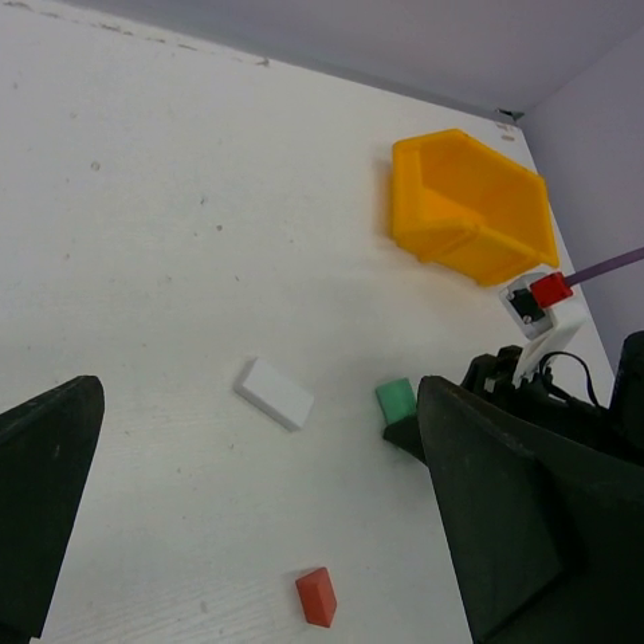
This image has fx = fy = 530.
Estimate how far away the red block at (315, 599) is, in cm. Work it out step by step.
Physical span ≈ 2.4 cm
Edges: (303, 603), (335, 594)
Span in pixels = √((335 - 303)² + (603 - 594)²) = 33 px
Distance from the camera = focal length · physical span / span in pixels = 530 · 2.4 / 33 = 38.5 cm
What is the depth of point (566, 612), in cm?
7.4
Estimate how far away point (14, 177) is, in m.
0.368
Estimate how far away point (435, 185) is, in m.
0.607
